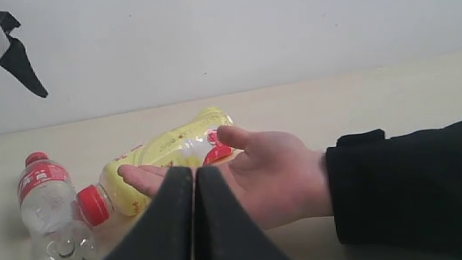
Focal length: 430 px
<question>After turning this image 90 degrees to the left, is the red cap at (92, 204) in the top or bottom half?</question>
<answer>bottom</answer>
<question>If the wrist rolled 180 degrees so the camera is upside down, would the red label at (45, 171) show up to the right or left of the black sleeve at (403, 190)?</question>
<answer>right</answer>
<question>If a cord tied at the lens exactly reached the black sleeve at (403, 190), would it be too short for the yellow bottle at (191, 146)?</question>
<answer>yes</answer>
<question>After releasing the red cap at (92, 204), which way in the camera image should the wrist move to get to the yellow bottle at (191, 146), left or right?</question>
<answer>right</answer>
<question>Which side of the red label at (45, 171), right or left as the camera sees it, would you poke so that it slides farther from the black sleeve at (403, 190)?</question>
<answer>right</answer>
